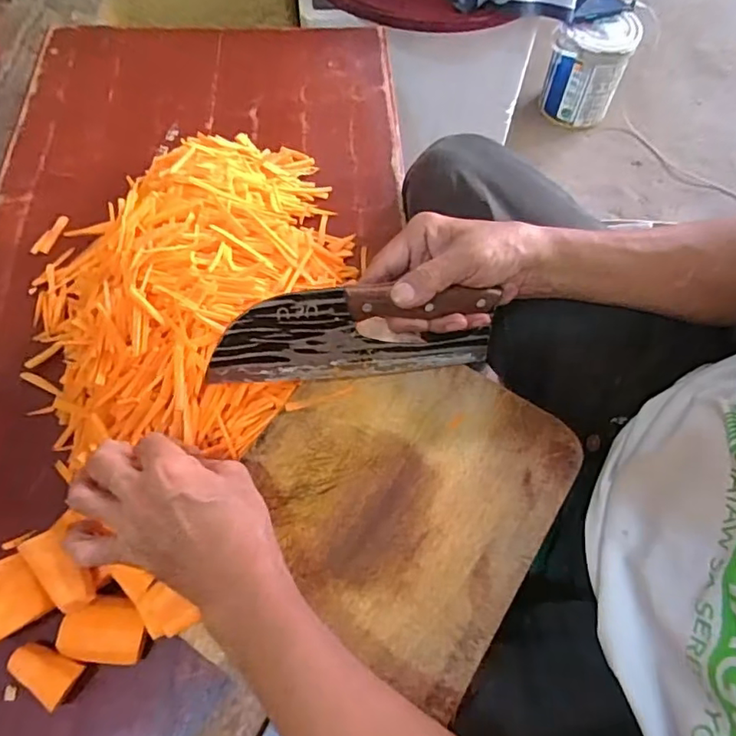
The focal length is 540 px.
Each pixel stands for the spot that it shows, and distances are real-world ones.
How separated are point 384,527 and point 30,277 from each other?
1.421 feet

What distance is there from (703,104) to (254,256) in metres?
1.388

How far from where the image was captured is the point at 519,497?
429 mm

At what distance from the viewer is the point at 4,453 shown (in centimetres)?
48.0

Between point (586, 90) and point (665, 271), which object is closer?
point (665, 271)

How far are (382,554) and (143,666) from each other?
0.624ft

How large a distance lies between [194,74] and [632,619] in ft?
2.439

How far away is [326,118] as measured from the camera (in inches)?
26.57

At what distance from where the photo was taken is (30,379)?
20.07 inches

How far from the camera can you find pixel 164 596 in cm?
39.1

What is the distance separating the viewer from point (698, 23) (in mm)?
1496

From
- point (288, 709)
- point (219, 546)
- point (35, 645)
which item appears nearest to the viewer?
point (288, 709)

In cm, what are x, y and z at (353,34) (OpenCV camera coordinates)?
(-1.8, -46.7, 75.8)

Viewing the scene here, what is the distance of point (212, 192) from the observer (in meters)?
0.509

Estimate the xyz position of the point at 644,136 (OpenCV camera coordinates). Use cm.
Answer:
(67.3, -56.2, 127.1)

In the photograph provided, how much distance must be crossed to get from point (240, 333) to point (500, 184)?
0.286 m

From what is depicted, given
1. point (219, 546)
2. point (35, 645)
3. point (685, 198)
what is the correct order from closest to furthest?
point (219, 546) < point (35, 645) < point (685, 198)

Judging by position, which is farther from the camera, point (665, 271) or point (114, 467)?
point (665, 271)

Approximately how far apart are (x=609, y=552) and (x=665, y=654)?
2.88 inches

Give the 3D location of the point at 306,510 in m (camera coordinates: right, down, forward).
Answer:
(-0.047, 0.110, 0.429)

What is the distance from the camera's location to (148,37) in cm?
73.8

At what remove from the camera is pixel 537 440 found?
448 mm

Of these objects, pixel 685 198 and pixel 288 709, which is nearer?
pixel 288 709
